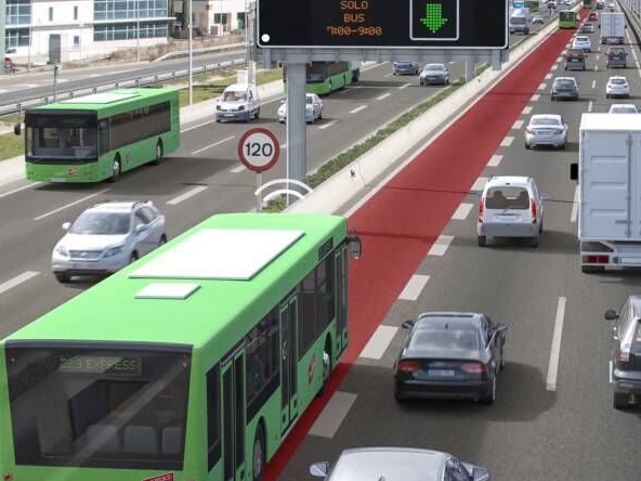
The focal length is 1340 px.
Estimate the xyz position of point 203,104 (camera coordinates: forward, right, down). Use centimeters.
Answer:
(7190, -625, -724)

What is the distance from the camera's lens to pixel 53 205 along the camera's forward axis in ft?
141

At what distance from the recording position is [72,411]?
1364 centimetres

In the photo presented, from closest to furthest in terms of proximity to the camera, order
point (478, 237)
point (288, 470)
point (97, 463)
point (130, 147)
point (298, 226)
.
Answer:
point (97, 463) < point (288, 470) < point (298, 226) < point (478, 237) < point (130, 147)

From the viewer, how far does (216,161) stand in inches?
2088

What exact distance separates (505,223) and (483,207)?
0.68 m

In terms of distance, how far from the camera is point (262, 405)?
16.3 meters

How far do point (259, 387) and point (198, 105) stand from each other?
56.1 meters

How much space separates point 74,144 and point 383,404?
27.7m

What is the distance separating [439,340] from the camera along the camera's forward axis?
20.2 m

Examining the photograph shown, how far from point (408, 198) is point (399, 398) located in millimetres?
22451

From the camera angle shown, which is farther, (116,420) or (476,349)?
(476,349)

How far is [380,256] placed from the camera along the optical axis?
3237 cm

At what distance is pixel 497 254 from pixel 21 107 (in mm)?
46940

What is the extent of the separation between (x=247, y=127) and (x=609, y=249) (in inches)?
1536

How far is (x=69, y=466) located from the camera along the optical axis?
44.9ft

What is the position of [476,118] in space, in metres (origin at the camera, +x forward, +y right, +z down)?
(66.64, 7.80, -6.08)

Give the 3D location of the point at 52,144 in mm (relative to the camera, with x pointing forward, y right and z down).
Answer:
(45806, -9037, -3234)

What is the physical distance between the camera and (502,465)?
1741 centimetres

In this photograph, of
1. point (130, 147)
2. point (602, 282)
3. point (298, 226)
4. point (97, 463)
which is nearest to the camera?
point (97, 463)

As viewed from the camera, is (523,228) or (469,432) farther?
(523,228)

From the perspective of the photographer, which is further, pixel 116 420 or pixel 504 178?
pixel 504 178

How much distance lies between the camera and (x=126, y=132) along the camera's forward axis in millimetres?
48307
